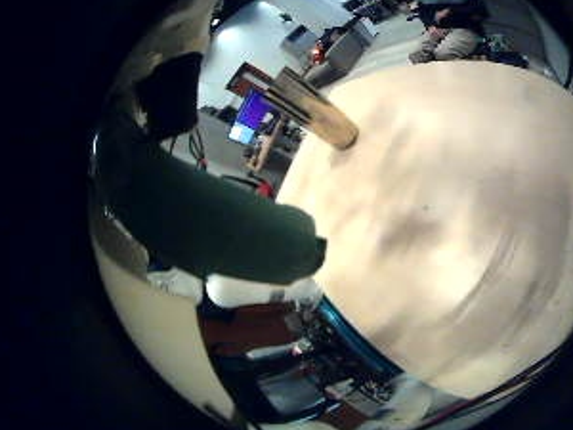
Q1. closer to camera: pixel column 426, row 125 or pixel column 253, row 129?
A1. pixel column 426, row 125

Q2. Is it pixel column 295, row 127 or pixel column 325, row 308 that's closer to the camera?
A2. pixel column 325, row 308

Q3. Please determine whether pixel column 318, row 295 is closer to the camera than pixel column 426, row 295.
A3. no

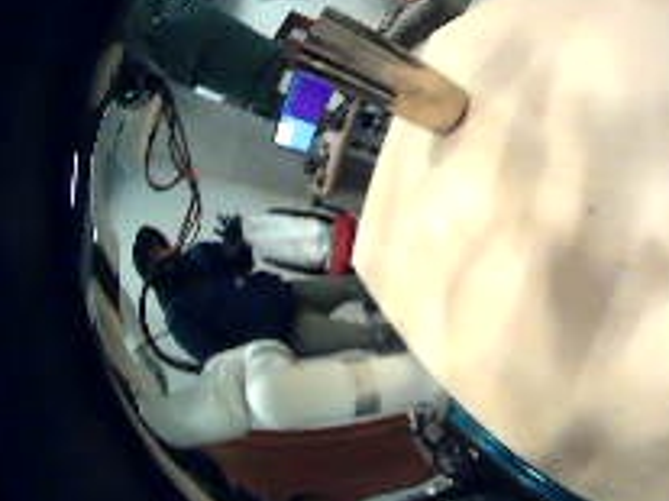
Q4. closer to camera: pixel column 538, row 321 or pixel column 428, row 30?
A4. pixel column 538, row 321

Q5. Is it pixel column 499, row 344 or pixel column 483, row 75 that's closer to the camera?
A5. pixel column 499, row 344

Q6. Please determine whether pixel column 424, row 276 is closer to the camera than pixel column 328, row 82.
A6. no

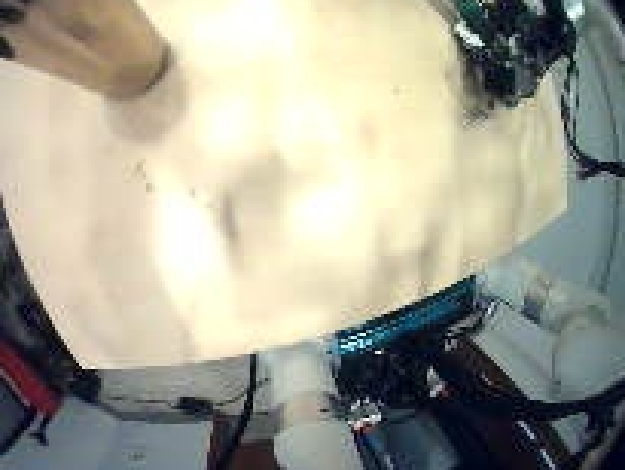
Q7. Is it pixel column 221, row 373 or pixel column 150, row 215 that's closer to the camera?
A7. pixel column 150, row 215

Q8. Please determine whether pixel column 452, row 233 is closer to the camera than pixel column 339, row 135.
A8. no

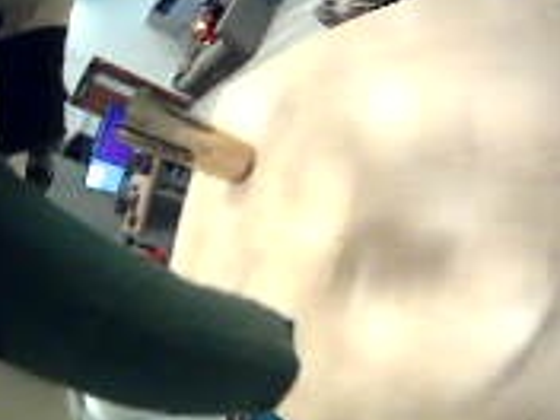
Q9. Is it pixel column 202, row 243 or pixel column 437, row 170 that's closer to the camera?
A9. pixel column 437, row 170

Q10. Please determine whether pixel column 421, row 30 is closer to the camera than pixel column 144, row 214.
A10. yes

